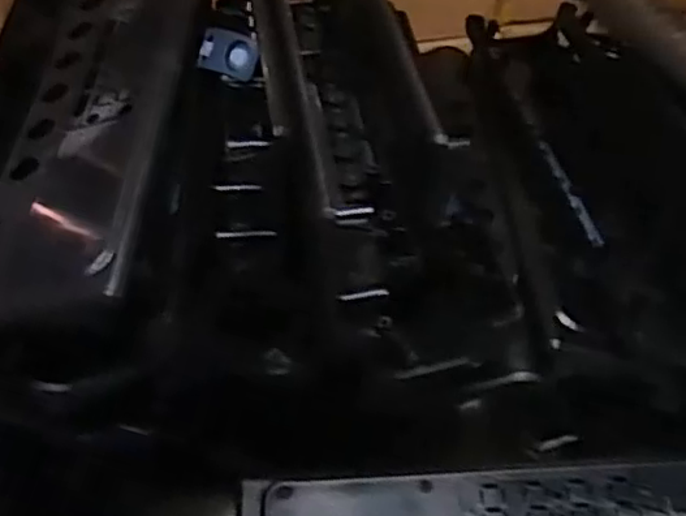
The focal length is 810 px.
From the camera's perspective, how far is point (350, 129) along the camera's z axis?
1.262ft

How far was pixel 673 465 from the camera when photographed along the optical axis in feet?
1.100

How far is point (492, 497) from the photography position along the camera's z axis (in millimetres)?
329

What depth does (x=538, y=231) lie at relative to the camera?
1.218ft

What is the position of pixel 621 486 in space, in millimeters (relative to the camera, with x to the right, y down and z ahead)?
(107, 87, 330)

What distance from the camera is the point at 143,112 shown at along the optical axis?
0.297 metres

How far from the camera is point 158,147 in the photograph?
289mm

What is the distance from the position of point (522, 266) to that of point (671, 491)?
10.3cm

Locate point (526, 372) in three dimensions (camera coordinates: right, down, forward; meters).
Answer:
(0.074, 0.045, 0.340)

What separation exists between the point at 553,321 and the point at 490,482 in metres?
0.068

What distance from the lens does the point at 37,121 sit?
31.6 cm

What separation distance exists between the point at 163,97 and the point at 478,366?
0.544ft

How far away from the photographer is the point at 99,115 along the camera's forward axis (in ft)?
0.990

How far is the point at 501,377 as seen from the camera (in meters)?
0.340

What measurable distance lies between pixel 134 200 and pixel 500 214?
0.183m

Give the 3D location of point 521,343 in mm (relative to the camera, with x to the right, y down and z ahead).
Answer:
(73, 34, 343)
